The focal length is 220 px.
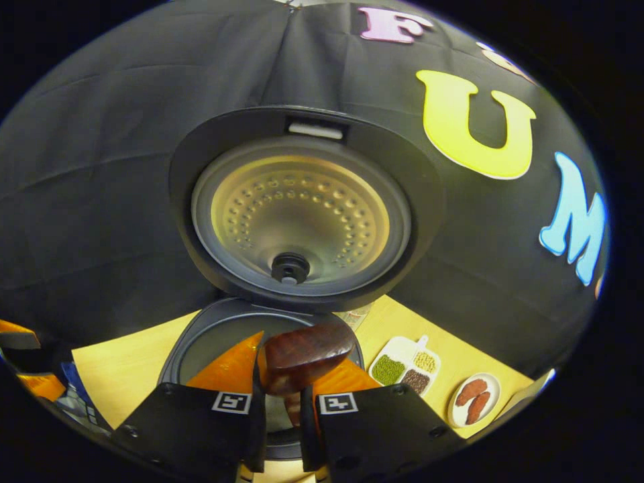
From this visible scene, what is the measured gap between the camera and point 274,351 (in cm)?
7.8

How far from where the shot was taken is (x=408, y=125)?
1.408 ft

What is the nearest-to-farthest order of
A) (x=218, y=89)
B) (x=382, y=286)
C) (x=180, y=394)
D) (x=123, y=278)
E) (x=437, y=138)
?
(x=180, y=394) → (x=382, y=286) → (x=437, y=138) → (x=218, y=89) → (x=123, y=278)

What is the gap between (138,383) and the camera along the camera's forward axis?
178mm

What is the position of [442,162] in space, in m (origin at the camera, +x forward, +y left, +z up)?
(0.420, -0.295, 0.210)

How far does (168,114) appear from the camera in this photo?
1.659 ft

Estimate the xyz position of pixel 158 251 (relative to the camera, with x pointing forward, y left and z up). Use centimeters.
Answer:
(68.8, 65.3, -4.2)

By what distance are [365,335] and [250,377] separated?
0.433 metres

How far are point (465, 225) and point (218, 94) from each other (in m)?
0.905

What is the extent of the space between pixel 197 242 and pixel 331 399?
0.200 metres

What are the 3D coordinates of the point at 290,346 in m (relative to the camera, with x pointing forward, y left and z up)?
(0.080, 0.012, -0.050)

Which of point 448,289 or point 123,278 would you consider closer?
point 448,289

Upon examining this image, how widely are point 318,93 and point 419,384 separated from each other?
0.885m

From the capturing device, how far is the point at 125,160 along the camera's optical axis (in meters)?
0.478

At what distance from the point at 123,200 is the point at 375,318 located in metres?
0.952

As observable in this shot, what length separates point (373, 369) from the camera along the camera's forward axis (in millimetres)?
353

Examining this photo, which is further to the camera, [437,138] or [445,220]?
[445,220]

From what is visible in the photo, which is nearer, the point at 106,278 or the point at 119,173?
the point at 119,173

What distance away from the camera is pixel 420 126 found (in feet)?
1.351

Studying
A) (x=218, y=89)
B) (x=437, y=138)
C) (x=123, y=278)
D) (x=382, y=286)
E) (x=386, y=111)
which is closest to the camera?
(x=382, y=286)

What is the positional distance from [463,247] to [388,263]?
0.389 m

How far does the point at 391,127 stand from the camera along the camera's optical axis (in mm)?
469

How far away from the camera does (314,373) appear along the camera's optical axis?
0.251 ft
